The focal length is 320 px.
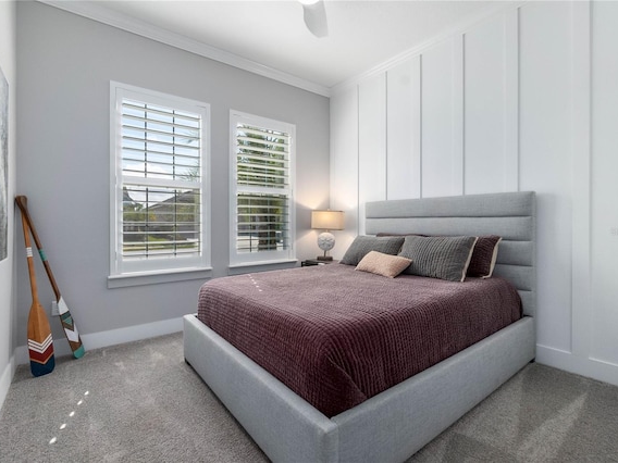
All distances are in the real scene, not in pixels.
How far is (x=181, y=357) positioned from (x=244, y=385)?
1226 millimetres

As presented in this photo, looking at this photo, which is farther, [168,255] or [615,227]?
[168,255]

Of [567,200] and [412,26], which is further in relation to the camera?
[412,26]

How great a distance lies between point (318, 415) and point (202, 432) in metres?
0.80

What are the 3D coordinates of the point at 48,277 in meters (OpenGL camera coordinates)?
(-2.02, -0.36, -2.41)

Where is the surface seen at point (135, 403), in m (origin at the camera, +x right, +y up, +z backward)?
(-1.03, -1.02, -1.86)

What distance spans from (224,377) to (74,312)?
5.51ft

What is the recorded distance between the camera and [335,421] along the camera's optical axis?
45.2 inches

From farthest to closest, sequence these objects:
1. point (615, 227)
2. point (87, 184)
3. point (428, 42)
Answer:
point (428, 42), point (87, 184), point (615, 227)

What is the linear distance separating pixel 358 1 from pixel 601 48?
5.70 ft

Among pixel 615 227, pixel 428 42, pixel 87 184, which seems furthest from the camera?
pixel 428 42

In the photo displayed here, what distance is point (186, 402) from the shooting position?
73.6 inches

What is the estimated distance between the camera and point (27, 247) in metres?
2.25

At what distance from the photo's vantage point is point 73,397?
1913mm

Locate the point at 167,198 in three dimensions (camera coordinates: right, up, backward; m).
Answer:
(-1.36, 0.32, -3.00)

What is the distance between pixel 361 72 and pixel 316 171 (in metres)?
1.29

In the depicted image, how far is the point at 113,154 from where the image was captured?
271 centimetres

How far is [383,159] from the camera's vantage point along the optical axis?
362 cm

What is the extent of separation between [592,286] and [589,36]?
1.73 m

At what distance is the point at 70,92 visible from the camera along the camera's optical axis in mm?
2517

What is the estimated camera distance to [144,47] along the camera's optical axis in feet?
9.43

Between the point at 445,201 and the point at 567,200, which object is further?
the point at 445,201

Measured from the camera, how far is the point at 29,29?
235cm
